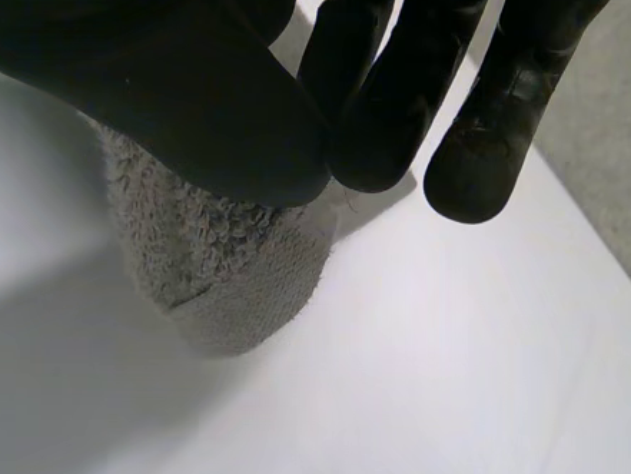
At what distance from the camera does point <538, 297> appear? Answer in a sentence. The camera is separated from point <538, 297> by 49.3 centimetres.
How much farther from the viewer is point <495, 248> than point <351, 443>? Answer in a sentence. The difference in camera distance, point <495, 248> minus point <351, 443>, is 18.4 centimetres.
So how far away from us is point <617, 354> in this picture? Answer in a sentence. Point <617, 354> is at a depth of 55.3 centimetres.
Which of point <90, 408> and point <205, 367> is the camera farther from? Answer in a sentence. Of point <90, 408> and point <205, 367>, the one sitting further away is point <205, 367>.
